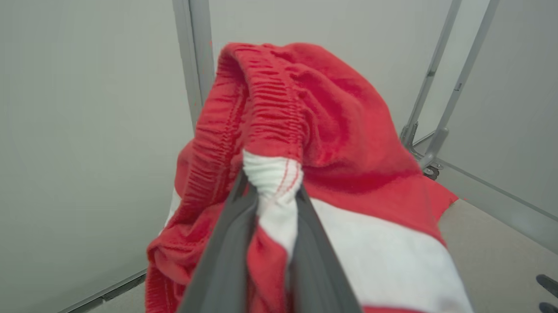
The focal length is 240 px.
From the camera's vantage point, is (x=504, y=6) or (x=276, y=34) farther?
(x=504, y=6)

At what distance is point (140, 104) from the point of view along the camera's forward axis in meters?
0.463

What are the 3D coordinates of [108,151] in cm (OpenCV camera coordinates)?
(-34.5, -1.1, 46.9)

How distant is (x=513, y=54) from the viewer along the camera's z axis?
0.756 metres

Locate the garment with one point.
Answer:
(338, 128)

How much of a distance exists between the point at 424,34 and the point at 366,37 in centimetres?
32.1

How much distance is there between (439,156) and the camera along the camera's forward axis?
3.565 ft

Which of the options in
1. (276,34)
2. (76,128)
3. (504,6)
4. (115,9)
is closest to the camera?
(115,9)

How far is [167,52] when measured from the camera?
44.6 centimetres

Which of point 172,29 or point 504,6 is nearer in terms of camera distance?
point 172,29

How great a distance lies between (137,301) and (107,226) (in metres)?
0.258

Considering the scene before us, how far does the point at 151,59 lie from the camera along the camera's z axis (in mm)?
437

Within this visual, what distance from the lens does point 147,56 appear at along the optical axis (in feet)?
1.411

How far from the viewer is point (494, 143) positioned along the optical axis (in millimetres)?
891

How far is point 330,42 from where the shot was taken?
647mm

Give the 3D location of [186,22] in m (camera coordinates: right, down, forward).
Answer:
(-0.176, -0.257, 0.442)

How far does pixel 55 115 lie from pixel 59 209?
20.3 centimetres

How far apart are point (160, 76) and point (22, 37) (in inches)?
8.05
